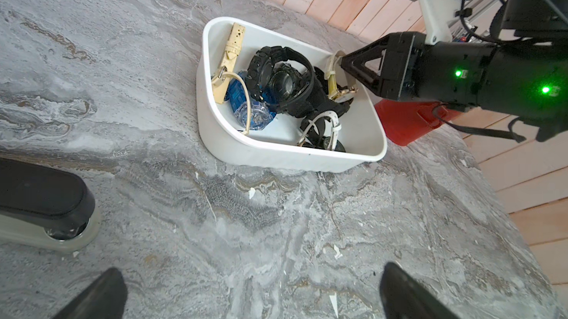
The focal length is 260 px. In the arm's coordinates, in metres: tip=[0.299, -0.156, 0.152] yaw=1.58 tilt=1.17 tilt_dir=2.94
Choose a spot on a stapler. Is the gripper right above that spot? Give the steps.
Stapler: pixel (8, 197)
Spot straight below the gripper: (169, 308)
Offset right in the image ≈ -0.107 m
Offset up in the image ≈ 0.040 m
Image right, in the arm's axes = (cos(yaw), sin(yaw)) = (cos(1.58), sin(1.58)) = (-0.009, 1.000)
Image up, in the arm's axes = (-sin(yaw), cos(yaw)) = (-1.000, -0.009)
Move = offset right × image right + offset up × image up = -0.107 × (-0.009, 1.000) + 0.040 × (-1.000, -0.009) = (-0.039, -0.107) m
New position = tip + move = (0.299, -0.156) + (-0.039, -0.107) = (0.260, -0.263) m
Distance to move = √((-0.039)² + (-0.107)²) = 0.114 m
Lined up (within 0.02 m)? 0.114 ≥ 0.02, so no
